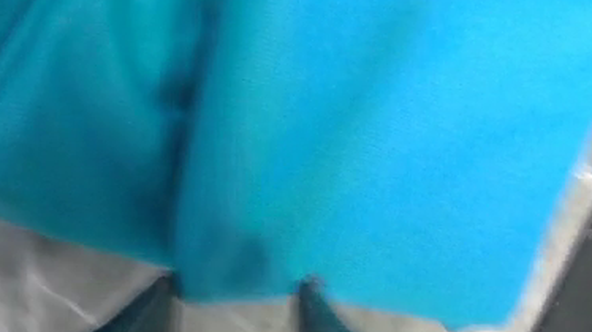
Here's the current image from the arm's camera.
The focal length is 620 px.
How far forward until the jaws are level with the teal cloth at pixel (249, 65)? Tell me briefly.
Close to 4.4 cm.
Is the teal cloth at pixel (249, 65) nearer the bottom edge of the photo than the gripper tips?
No.
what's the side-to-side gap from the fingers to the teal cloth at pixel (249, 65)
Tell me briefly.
Close to 0.3 cm to the right.
